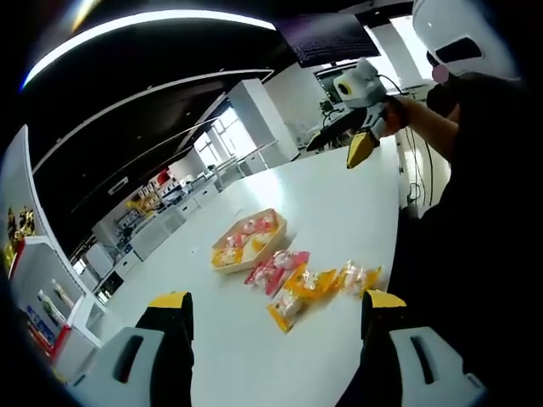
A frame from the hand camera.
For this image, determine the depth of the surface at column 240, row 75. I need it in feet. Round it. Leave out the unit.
11
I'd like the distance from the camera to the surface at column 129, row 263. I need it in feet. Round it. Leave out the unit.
5
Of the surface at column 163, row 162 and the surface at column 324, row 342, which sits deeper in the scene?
surface at column 163, row 162
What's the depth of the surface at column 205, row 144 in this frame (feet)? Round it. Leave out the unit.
18
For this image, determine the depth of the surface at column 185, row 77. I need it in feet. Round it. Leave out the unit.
7
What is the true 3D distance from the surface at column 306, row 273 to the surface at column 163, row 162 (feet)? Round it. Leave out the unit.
22
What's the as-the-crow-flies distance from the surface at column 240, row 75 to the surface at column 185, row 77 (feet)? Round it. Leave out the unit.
6
